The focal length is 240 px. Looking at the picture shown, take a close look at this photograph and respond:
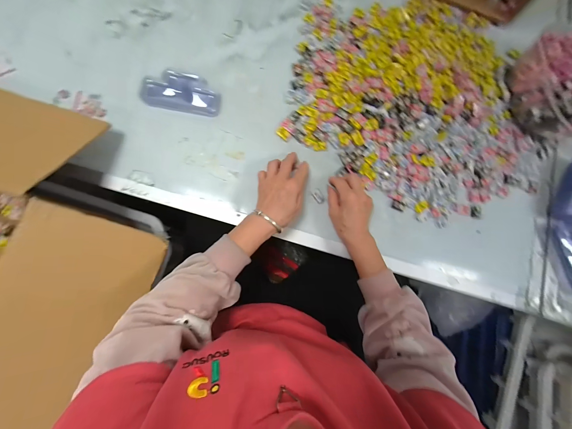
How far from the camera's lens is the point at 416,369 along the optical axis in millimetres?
313

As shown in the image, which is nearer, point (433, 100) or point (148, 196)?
point (148, 196)

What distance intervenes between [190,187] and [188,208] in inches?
1.54

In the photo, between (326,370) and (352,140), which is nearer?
(326,370)

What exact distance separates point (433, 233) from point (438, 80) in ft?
0.998

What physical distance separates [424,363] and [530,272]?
1.147ft

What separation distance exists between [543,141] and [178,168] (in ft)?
2.451

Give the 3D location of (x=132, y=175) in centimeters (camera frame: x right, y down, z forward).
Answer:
(-28.0, -7.1, 43.9)

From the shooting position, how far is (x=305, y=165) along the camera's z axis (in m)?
0.439

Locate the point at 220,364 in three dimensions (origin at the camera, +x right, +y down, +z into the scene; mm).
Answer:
(-64, 148, 237)

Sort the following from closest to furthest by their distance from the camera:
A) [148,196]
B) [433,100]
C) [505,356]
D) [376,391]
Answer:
[376,391] < [148,196] < [433,100] < [505,356]

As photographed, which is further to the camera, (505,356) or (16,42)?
(505,356)

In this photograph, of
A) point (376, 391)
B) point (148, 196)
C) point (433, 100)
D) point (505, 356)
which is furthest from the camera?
point (505, 356)

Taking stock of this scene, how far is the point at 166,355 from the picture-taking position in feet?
0.792

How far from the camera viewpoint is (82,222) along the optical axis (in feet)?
1.119

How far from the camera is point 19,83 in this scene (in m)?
0.443

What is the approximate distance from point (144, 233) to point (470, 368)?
0.966 metres

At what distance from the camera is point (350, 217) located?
41.0 centimetres

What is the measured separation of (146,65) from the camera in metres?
0.465

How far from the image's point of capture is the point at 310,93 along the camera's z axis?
0.484 meters

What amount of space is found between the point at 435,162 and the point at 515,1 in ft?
1.428

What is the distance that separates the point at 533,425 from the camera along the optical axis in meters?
0.547

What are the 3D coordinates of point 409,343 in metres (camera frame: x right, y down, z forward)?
(0.174, 0.181, 0.340)
